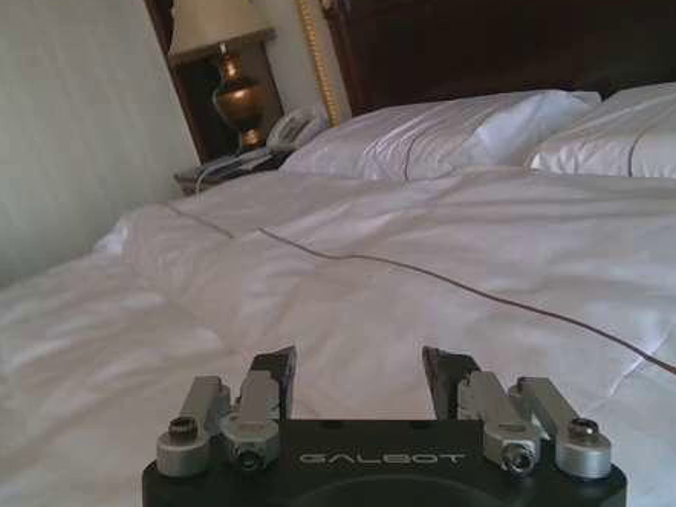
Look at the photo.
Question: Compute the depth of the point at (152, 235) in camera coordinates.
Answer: 127.7 centimeters from the camera.

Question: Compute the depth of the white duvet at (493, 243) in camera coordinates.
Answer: 67.3 centimeters from the camera.

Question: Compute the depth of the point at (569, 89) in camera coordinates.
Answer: 140.5 centimeters from the camera.

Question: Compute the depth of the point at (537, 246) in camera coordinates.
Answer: 64.1 centimeters from the camera.

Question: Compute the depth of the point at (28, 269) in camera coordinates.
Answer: 324.1 centimeters from the camera.

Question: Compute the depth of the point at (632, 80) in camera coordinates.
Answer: 128.0 centimeters from the camera.

